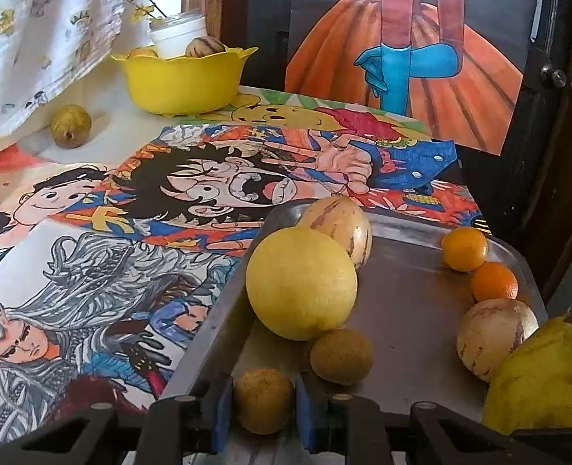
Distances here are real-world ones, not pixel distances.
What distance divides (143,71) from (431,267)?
44.7 centimetres

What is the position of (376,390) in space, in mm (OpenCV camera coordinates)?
(45, 75, 170)

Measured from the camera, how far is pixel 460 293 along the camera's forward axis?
24.1cm

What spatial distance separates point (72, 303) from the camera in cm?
19.5

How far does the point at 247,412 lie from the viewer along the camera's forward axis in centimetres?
13.3

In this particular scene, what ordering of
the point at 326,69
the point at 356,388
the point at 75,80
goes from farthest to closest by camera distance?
the point at 326,69, the point at 75,80, the point at 356,388

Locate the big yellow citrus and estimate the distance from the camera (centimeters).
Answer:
(301, 282), 17.4 centimeters

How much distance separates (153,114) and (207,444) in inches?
21.18

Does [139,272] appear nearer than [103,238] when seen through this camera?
Yes

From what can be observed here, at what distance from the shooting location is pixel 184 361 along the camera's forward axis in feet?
0.535

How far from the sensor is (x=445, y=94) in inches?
33.51

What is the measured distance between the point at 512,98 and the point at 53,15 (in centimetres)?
98.8

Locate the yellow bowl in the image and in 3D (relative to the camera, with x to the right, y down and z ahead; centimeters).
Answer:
(183, 78), at (-13.5, -21.4, 48.0)

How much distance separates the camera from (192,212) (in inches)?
11.90

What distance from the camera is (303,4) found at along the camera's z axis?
2.541ft

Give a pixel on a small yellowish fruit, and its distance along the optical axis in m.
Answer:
(70,125), 0.397 m

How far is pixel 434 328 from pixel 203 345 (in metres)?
0.134

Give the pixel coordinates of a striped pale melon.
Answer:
[337,230]

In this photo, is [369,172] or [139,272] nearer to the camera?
[139,272]

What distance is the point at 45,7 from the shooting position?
33.1 centimetres

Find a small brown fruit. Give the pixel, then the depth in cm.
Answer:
(263, 401), 13.2 cm

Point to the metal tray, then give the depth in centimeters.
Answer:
[408, 343], 19.8 centimeters

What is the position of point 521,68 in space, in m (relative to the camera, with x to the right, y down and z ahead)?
(0.601, -0.445, 0.779)
